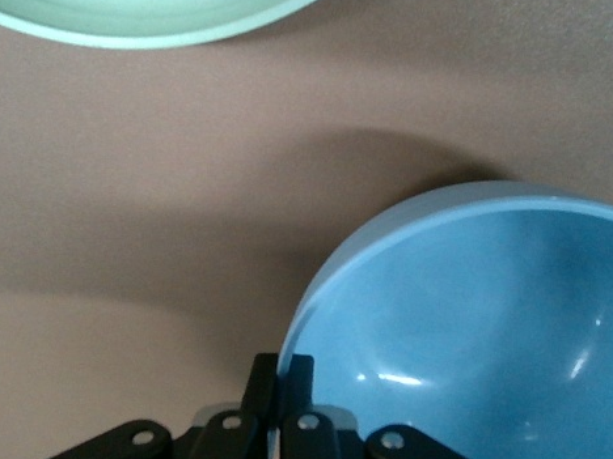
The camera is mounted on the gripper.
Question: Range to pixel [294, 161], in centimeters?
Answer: Roughly 17 centimeters.

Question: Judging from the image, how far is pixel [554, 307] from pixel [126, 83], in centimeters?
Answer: Roughly 17 centimeters.

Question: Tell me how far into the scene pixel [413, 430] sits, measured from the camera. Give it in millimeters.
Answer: Roughly 115 millimeters.

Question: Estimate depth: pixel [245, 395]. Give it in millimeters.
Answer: Roughly 138 millimeters.

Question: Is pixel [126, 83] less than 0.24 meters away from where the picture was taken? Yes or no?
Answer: Yes.

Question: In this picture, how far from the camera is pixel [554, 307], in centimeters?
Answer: Roughly 18 centimeters.

